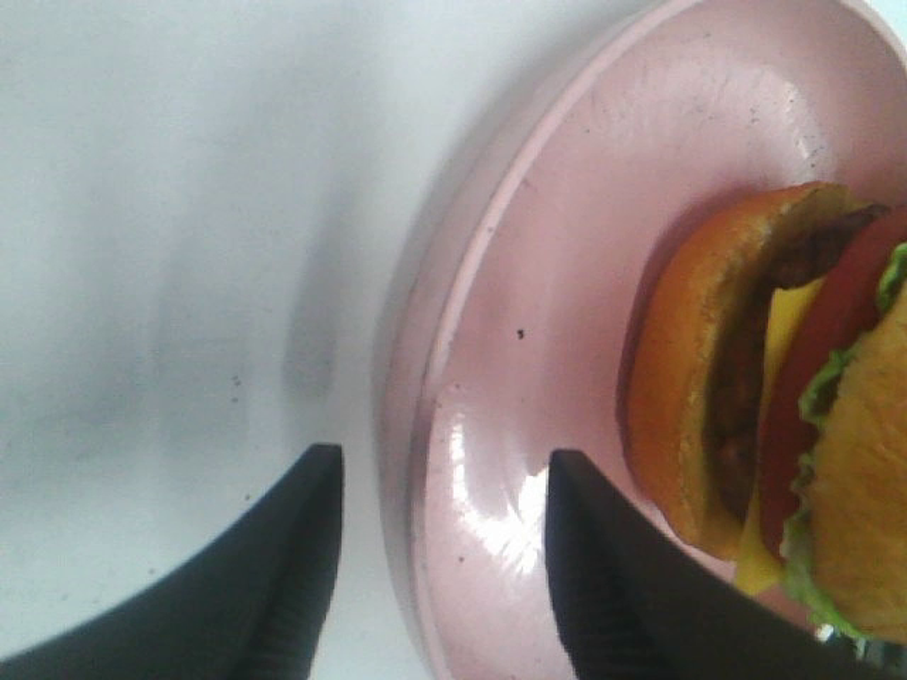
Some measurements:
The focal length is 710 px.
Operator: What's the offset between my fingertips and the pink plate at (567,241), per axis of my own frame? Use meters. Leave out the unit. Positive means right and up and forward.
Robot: 0.027, 0.031, 0.054
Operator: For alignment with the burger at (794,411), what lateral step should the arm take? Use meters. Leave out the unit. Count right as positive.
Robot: 0.069
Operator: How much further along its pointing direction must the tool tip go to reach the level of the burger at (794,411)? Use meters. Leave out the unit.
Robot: 0.026
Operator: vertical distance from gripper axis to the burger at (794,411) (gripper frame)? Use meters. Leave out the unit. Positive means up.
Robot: 0.002
